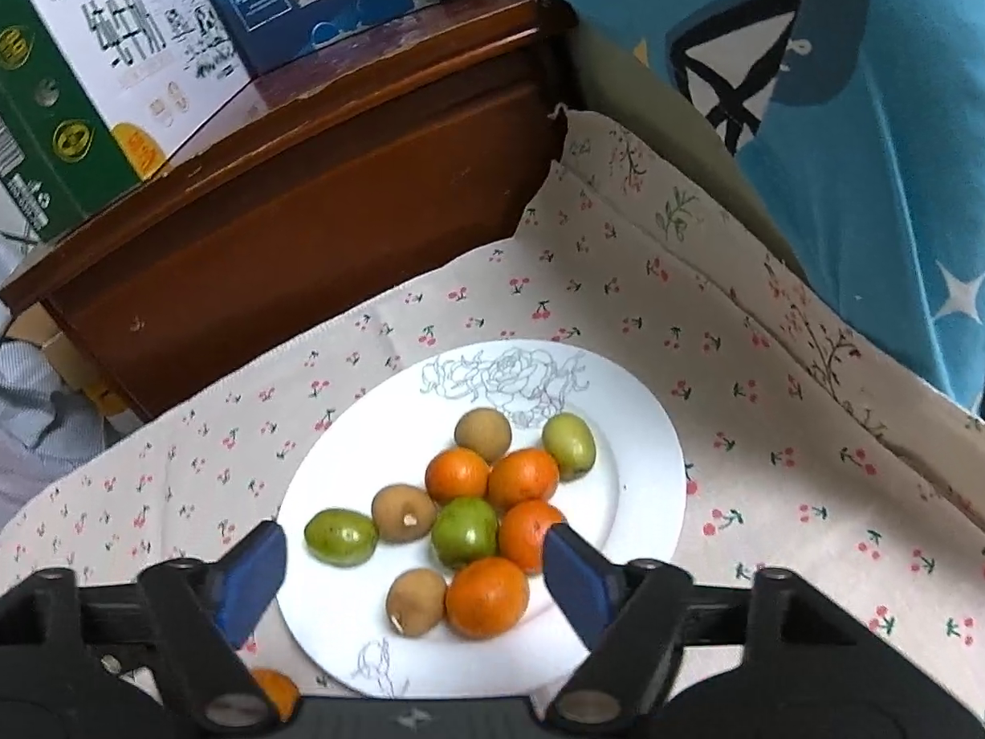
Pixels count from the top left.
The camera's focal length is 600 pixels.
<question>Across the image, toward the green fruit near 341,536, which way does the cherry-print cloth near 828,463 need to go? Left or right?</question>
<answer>Left</answer>
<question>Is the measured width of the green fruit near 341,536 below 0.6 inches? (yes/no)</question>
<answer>No</answer>
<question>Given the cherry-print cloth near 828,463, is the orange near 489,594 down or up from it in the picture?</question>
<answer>Down</answer>
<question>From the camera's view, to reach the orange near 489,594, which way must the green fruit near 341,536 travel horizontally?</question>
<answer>Right</answer>
